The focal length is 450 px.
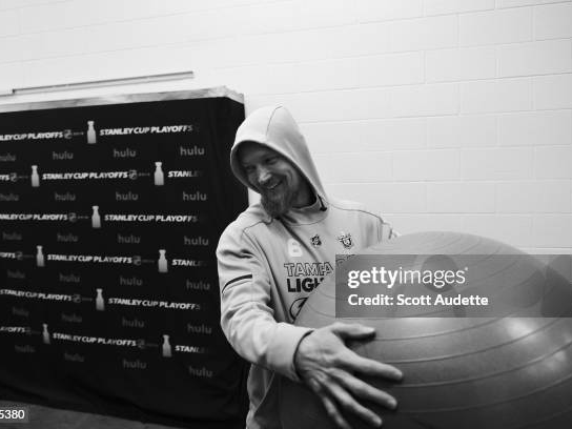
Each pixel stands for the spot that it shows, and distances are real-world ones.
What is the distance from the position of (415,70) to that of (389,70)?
12 centimetres

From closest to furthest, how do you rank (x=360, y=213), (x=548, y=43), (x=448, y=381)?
(x=448, y=381) < (x=360, y=213) < (x=548, y=43)

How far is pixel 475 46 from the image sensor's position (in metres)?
2.01

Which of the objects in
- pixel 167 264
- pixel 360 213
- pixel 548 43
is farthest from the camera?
pixel 167 264

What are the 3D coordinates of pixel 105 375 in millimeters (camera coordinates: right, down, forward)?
(-1023, 915, 2548)

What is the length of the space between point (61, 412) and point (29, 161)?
4.74ft

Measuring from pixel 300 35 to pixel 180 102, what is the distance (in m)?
0.68

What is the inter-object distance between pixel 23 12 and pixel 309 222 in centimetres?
242

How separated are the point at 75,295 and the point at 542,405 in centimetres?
245

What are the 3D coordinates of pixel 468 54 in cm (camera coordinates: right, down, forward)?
(81, -71, 202)

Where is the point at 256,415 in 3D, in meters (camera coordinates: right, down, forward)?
(-0.07, 0.48, 1.08)

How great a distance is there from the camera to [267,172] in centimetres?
115

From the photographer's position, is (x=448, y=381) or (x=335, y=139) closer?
(x=448, y=381)

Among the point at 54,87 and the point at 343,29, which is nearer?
the point at 343,29

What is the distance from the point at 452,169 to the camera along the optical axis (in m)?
2.09

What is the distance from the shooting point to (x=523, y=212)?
204 cm

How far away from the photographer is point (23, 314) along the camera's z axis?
2682 mm

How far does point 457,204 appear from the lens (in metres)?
2.10

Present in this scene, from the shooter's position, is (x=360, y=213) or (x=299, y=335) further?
(x=360, y=213)

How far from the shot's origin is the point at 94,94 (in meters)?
2.53

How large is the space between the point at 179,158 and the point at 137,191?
1.02 feet

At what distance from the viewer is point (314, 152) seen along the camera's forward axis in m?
2.24

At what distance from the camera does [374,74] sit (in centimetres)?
213
